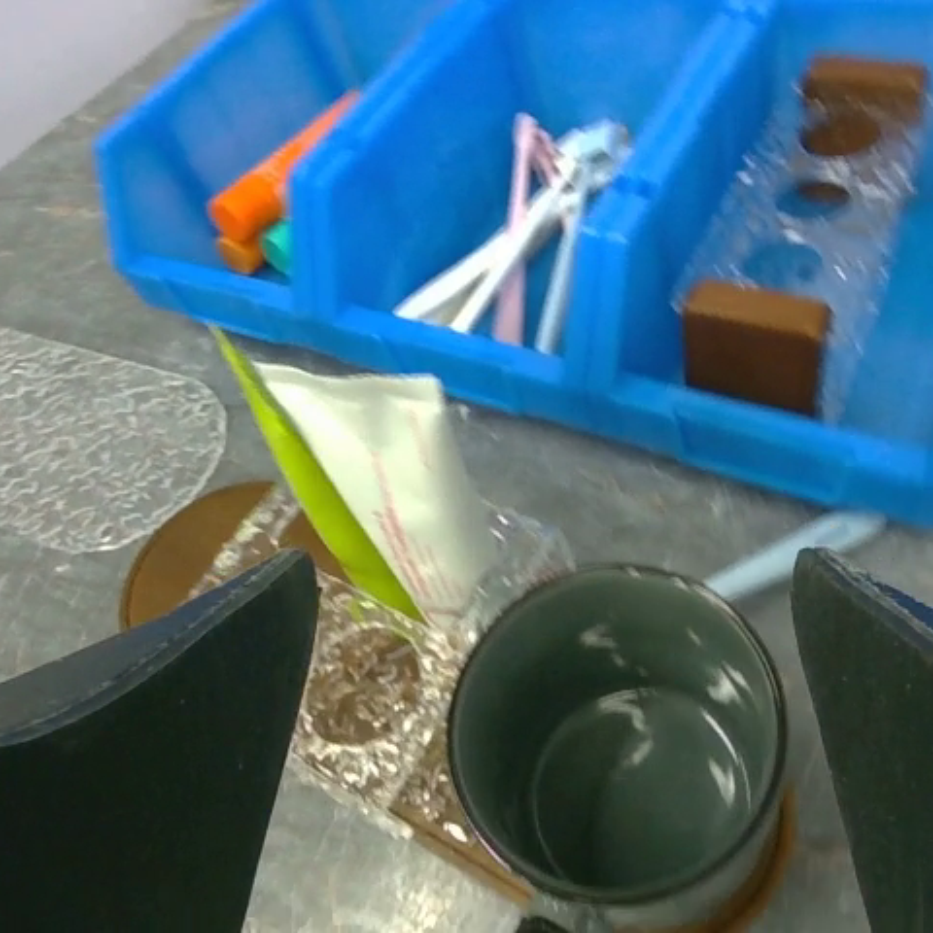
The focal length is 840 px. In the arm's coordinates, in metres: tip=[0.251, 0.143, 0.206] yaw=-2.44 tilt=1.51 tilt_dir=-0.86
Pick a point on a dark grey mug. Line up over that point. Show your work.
Dark grey mug: pixel (619, 724)
Where the gripper would land: (646, 802)
Error right in the image ≈ -0.008 m
Error up in the image ≈ 0.025 m
Image right, in the arm's axes = (cos(yaw), sin(yaw)) = (cos(-2.44), sin(-2.44)) = (-0.764, -0.645)
Image up, in the arm's axes = (-sin(yaw), cos(yaw)) = (0.645, -0.764)
Move = error right · image right + error up · image up = -0.008 · (-0.764, -0.645) + 0.025 · (0.645, -0.764) = (0.022, -0.014) m
New position = tip + move = (0.251, 0.143) + (0.022, -0.014) = (0.273, 0.129) m
Length of the move = √(0.022² + (-0.014)²) = 0.026 m
Lined up to begin with (within 0.02 m)? 0.026 ≥ 0.02, so no
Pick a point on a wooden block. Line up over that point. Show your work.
Wooden block: pixel (751, 329)
Where the gripper would land: (646, 802)
Error right in the image ≈ 0.057 m
Error up in the image ≈ 0.168 m
Image right, in the arm's axes = (cos(yaw), sin(yaw)) = (cos(-2.44), sin(-2.44)) = (-0.764, -0.645)
Image up, in the arm's axes = (-sin(yaw), cos(yaw)) = (0.645, -0.764)
Move = error right · image right + error up · image up = 0.057 · (-0.764, -0.645) + 0.168 · (0.645, -0.764) = (0.065, -0.165) m
New position = tip + move = (0.251, 0.143) + (0.065, -0.165) = (0.316, -0.022) m
Length of the move = √(0.065² + (-0.165)²) = 0.177 m
Lined up to begin with (within 0.02 m)? 0.177 ≥ 0.02, so no
